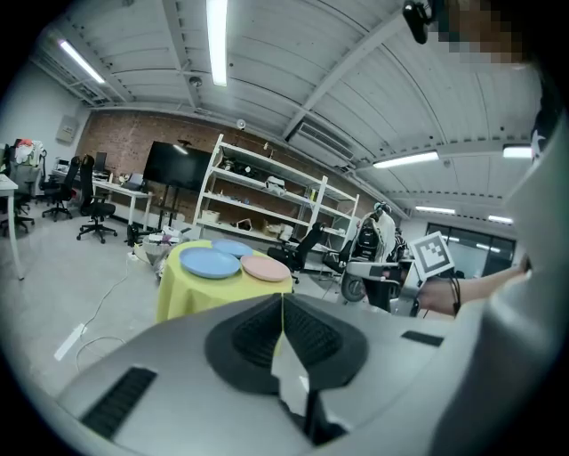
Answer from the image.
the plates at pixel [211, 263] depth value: 519 millimeters
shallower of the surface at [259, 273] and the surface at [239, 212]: The surface at [259, 273]
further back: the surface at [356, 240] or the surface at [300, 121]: The surface at [300, 121]
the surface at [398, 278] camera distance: 177 millimeters
